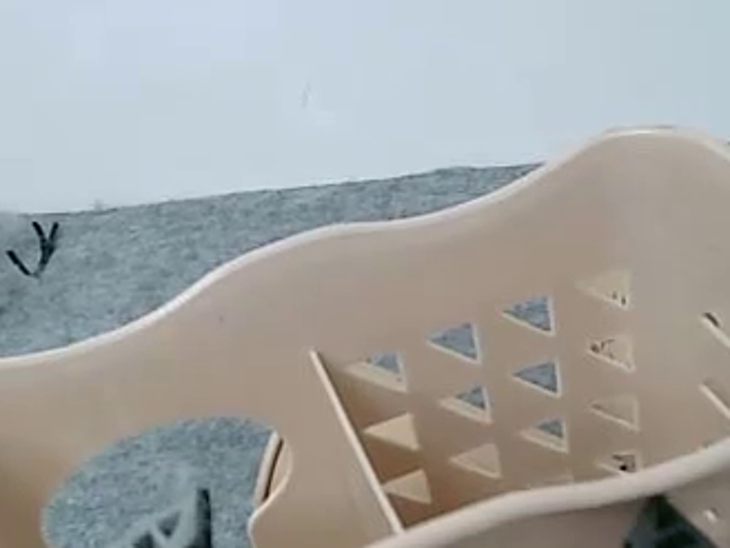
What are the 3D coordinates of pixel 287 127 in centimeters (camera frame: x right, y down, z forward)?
(-4.9, -9.2, 64.1)

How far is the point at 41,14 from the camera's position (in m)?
0.615

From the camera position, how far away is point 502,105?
2.011ft

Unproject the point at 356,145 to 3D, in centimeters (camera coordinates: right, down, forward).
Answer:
(-0.6, -8.1, 64.3)

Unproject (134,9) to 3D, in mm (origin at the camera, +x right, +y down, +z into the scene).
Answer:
(-138, -157, 605)

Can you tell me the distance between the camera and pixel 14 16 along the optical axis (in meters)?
0.618

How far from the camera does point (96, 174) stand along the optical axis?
0.685m

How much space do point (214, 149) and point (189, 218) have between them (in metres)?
0.050

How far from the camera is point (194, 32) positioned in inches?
23.99

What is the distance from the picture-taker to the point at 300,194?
2.116 ft

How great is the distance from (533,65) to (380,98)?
92 mm

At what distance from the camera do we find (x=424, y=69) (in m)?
0.605

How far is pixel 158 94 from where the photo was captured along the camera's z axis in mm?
638

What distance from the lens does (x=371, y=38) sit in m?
0.596
